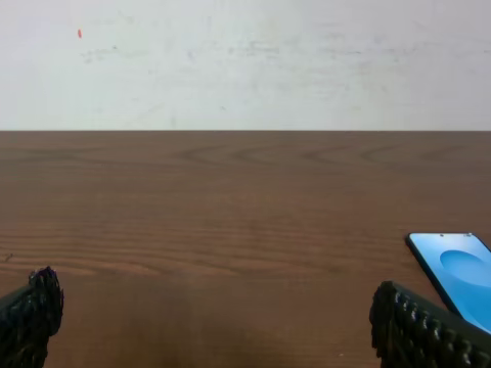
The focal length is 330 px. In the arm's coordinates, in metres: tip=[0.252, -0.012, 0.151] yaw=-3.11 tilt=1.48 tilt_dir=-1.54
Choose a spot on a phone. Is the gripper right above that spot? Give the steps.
Phone: pixel (483, 292)
Going straight down, the gripper lands: below the image
Error right in the image ≈ 0.239 m
Error up in the image ≈ 0.137 m
Image right, in the arm's axes = (cos(yaw), sin(yaw)) = (cos(-3.11), sin(-3.11)) = (-1.000, -0.032)
Image up, in the arm's axes = (-sin(yaw), cos(yaw)) = (0.032, -1.000)
Move = error right × image right + error up × image up = 0.239 × (-1.000, -0.032) + 0.137 × (0.032, -1.000) = (-0.235, -0.145) m
Goal = tip + move = (0.252, -0.012) + (-0.235, -0.145) = (0.017, -0.157) m
Distance to move = √((-0.235)² + (-0.145)²) = 0.276 m
Lined up (within 0.02 m)? 0.276 ≥ 0.02, so no
